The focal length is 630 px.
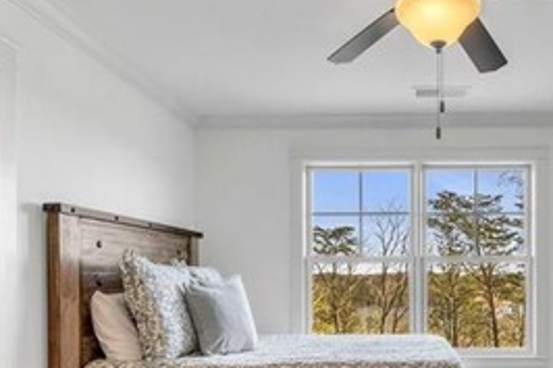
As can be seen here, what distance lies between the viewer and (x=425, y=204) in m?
4.89

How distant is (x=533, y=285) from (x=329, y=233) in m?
1.68

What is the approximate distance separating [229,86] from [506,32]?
74.0 inches

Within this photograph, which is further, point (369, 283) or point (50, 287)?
point (369, 283)

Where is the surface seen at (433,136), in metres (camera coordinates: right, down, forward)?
(1.22, -0.37, 4.82)

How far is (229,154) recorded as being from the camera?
5215 mm

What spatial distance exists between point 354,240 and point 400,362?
2.18 metres

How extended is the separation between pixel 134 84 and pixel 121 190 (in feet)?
2.25

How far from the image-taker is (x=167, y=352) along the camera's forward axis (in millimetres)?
3185

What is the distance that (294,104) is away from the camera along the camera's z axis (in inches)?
185

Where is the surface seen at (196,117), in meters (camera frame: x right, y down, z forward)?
(-0.57, -0.49, 5.16)

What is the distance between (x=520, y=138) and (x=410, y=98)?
40.7 inches

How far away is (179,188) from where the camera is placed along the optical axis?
193 inches

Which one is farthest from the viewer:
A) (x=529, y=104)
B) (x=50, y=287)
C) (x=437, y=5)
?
(x=529, y=104)

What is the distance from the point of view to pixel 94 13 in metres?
3.28

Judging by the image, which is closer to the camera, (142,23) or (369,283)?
(142,23)

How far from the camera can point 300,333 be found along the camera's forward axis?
488cm

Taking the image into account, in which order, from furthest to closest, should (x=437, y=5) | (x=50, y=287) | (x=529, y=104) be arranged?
1. (x=529, y=104)
2. (x=50, y=287)
3. (x=437, y=5)

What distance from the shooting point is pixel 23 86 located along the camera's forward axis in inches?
122

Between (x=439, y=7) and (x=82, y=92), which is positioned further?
(x=82, y=92)

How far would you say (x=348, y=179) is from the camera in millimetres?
5085

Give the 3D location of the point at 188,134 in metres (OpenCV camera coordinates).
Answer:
(-0.63, -0.36, 5.15)

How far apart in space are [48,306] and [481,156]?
125 inches
